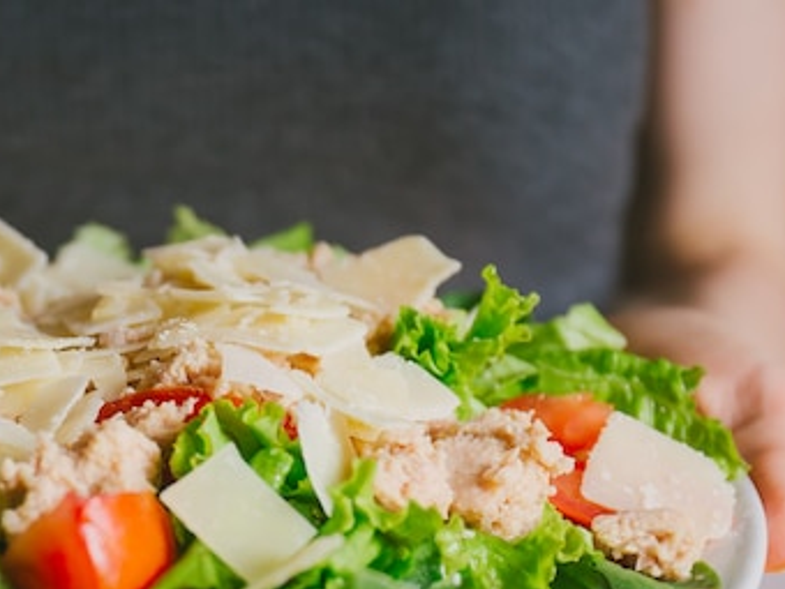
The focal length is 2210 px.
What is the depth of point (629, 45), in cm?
78.3
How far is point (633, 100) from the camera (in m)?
0.79
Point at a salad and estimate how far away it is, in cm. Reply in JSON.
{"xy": [158, 513], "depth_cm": 49.3}
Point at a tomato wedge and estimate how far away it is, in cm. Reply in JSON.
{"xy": [93, 576], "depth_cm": 47.1}
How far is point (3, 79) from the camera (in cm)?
77.8
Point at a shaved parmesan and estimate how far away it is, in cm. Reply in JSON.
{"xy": [285, 333], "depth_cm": 55.1}
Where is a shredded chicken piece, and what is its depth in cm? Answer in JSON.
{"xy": [77, 472], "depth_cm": 48.9}
